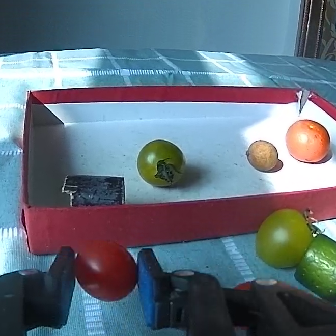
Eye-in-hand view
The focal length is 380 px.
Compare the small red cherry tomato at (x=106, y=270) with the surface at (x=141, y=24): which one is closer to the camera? The small red cherry tomato at (x=106, y=270)
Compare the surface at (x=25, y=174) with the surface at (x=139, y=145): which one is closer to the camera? The surface at (x=25, y=174)
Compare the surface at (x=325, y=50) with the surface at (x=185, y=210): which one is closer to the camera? The surface at (x=185, y=210)
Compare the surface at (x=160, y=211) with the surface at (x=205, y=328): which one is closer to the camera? The surface at (x=205, y=328)
